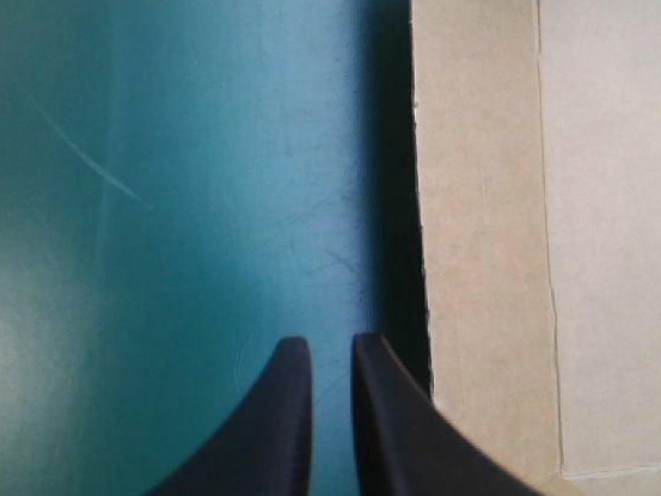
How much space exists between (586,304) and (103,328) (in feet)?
0.744

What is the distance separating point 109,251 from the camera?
26.5 cm

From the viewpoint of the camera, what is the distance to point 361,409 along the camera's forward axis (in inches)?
3.92

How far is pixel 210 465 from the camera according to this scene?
7.4 cm

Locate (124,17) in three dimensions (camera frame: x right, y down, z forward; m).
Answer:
(-0.093, -0.104, 0.264)

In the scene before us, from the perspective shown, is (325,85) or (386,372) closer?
(386,372)

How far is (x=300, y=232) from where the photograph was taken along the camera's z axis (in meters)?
0.276

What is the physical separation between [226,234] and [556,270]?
0.159 meters

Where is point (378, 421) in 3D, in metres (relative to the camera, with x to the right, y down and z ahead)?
(0.007, 0.025, 0.085)

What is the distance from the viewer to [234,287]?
27.3 centimetres

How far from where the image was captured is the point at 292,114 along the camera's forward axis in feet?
0.902

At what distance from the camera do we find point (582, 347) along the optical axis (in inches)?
11.48

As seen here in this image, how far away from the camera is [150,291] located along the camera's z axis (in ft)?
0.878

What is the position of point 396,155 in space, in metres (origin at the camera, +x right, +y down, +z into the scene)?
(0.031, -0.044, 0.281)

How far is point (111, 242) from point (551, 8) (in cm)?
23.6

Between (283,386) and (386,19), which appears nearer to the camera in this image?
(283,386)

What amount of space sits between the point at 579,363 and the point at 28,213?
26.4 cm

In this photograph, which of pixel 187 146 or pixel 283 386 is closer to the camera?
pixel 283 386

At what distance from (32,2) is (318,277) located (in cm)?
17.6

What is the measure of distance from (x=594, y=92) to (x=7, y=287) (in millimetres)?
287

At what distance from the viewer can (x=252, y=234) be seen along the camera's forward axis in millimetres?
273
